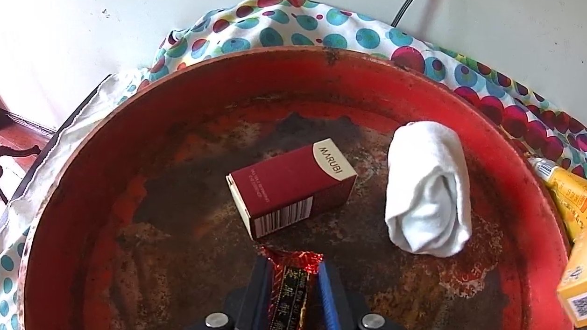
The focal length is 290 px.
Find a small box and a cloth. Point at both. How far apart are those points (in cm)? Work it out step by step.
Small box: at (276, 192), depth ≈ 14.0 cm
Cloth: at (427, 209), depth ≈ 12.3 cm
Offset across the image ≈ 7.1 cm
Depth offset = 14.0 − 12.3 = 1.7 cm
Total distance = √(offset across the image² + depth offset²) = √(7.1² + 1.7²) = 7.3 cm
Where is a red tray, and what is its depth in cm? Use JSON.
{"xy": [139, 242], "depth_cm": 14.9}
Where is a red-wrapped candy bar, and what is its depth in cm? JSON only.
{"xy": [294, 270], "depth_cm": 13.2}
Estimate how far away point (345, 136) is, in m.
0.202
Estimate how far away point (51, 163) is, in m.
0.344
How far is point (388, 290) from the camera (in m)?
0.146
